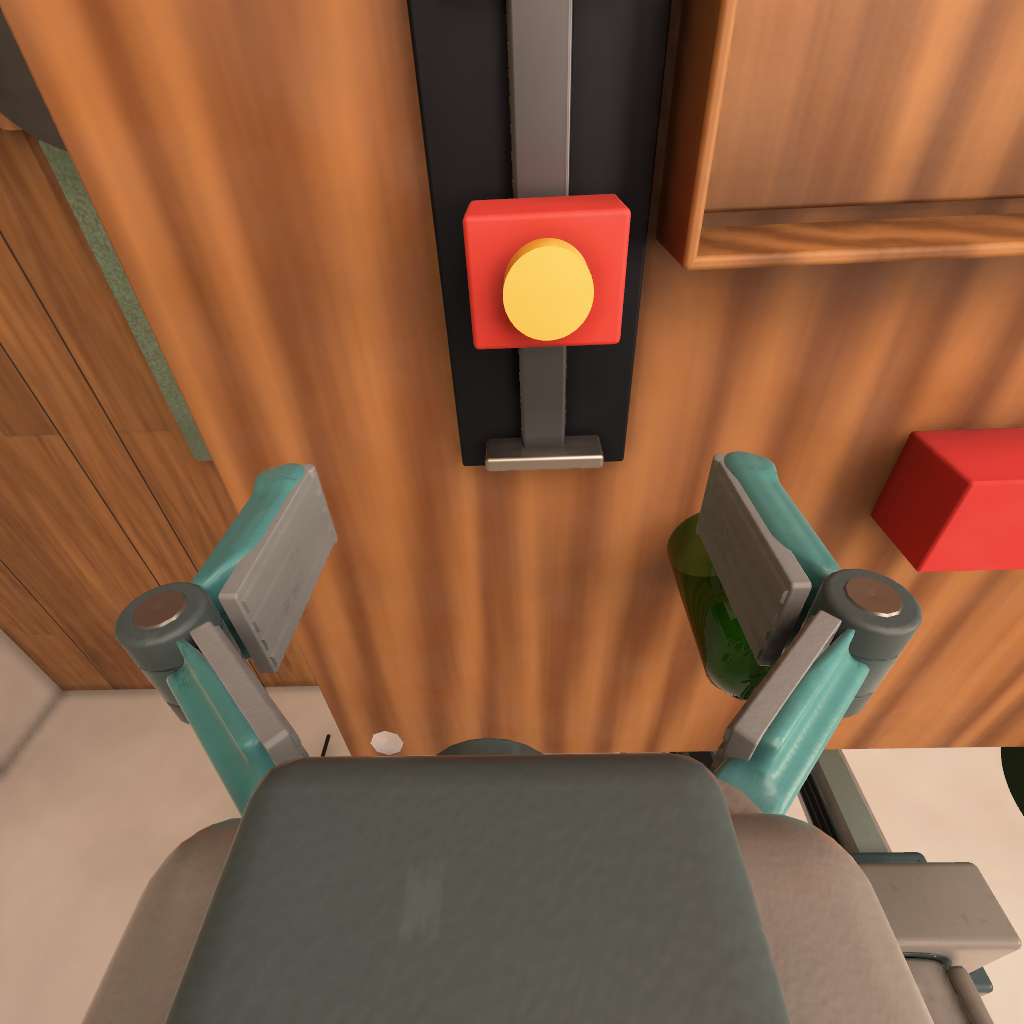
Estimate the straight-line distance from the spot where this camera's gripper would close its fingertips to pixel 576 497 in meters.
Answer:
0.186

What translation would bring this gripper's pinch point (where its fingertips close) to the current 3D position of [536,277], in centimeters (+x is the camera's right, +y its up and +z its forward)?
(0.8, 7.2, 3.5)

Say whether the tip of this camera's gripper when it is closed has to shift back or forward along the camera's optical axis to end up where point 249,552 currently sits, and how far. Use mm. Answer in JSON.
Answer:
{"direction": "back", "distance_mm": 32}

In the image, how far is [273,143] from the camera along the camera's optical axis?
21.0 cm

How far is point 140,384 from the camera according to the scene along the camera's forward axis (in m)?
1.115

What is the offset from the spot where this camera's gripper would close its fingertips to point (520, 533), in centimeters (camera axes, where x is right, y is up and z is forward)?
(0.5, -1.8, 20.0)

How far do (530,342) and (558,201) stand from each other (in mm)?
48

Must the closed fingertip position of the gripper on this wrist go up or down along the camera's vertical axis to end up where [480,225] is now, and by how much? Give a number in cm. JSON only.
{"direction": "up", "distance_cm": 9.0}

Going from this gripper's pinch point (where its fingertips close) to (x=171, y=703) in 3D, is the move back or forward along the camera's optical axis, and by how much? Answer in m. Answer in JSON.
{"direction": "back", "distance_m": 0.038}

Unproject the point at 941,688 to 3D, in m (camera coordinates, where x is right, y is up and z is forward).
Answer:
(0.357, -0.147, 0.439)

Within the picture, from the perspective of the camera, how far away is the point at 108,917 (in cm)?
130.6

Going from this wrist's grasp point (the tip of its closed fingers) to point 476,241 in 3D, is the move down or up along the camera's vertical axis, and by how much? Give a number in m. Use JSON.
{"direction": "up", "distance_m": 0.086}

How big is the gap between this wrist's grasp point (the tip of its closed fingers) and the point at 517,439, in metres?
0.148

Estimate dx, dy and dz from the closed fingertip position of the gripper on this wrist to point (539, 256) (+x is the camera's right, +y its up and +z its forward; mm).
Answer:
(8, 77, 31)

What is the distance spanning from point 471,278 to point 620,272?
0.168 feet

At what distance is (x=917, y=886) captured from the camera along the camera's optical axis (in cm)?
66.5

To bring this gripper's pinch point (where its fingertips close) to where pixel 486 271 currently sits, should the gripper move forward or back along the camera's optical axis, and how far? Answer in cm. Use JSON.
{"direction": "forward", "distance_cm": 4.5}

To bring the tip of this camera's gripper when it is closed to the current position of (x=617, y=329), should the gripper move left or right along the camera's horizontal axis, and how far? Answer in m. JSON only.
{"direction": "right", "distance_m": 0.038}

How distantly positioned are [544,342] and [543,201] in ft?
0.157

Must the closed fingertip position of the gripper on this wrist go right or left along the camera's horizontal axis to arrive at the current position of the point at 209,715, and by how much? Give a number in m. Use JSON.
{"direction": "left", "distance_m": 0.048}
